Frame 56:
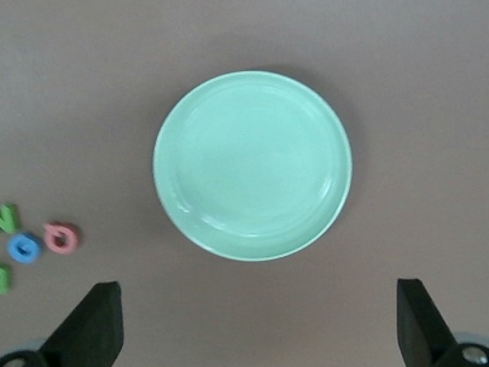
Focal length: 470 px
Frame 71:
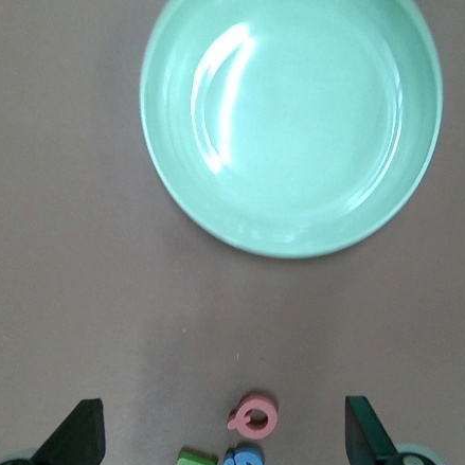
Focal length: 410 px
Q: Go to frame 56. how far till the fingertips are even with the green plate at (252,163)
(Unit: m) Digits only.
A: 0.328
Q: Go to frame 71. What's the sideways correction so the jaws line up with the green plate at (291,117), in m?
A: right by 0.041
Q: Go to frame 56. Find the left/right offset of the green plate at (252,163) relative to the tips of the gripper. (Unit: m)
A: left by 0.025
